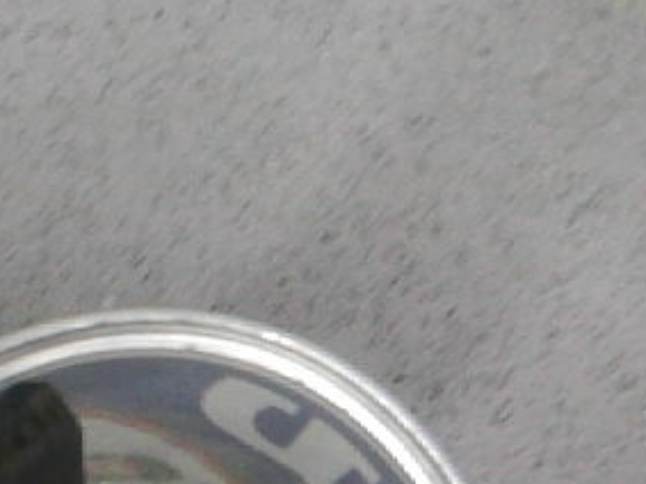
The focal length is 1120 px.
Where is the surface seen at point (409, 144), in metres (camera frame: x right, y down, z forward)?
(0.029, -0.032, 0.369)

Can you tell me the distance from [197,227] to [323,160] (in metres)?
0.047

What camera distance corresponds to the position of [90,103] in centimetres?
34.3

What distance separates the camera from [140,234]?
333mm

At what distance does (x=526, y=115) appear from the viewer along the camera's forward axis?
1.266ft

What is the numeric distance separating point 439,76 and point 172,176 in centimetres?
10.1

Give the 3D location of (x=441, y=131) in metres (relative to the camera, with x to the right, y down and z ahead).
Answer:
(0.040, -0.037, 0.374)

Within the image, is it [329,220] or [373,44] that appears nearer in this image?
[329,220]

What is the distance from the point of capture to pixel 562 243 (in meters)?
0.371

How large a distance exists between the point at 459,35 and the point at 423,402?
133mm

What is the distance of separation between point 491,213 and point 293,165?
6.8 centimetres

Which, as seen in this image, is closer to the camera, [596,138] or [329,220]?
[329,220]

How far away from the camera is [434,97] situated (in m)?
0.378

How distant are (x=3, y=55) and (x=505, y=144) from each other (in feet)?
0.538

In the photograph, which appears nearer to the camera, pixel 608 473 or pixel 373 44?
pixel 608 473

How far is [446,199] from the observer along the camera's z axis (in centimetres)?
36.5

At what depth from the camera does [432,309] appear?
1.146ft

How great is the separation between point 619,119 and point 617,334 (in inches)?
3.19

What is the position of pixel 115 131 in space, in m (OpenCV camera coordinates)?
(-0.063, -0.034, 0.342)

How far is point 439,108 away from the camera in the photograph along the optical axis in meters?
0.377

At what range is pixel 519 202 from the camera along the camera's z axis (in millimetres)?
372
